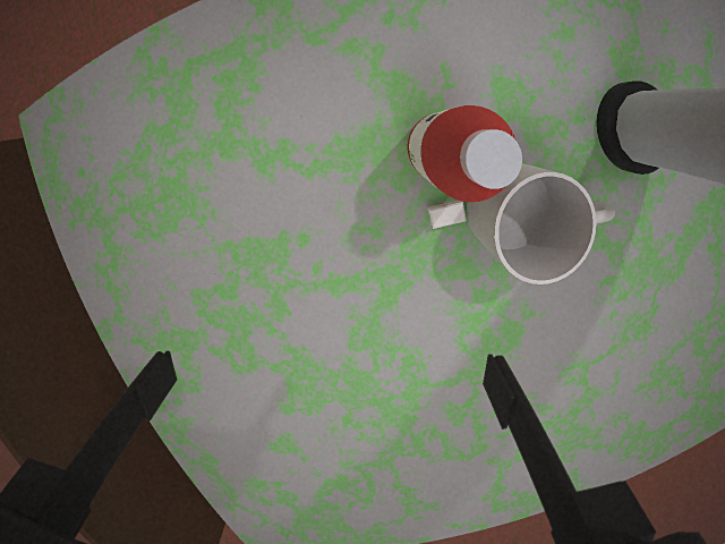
Could you check which is nearer to the camera, the mug seen at (539,224) or the bottle seen at (476,156)? Format: JSON
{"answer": "bottle"}
How distant is the mug seen at (539,224) from the surface at (10,423) (mm)? Format: JSON
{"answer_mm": 607}
which is deeper the surface at (346,434) or the block seen at (446,213)
Format: JSON
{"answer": "surface at (346,434)"}
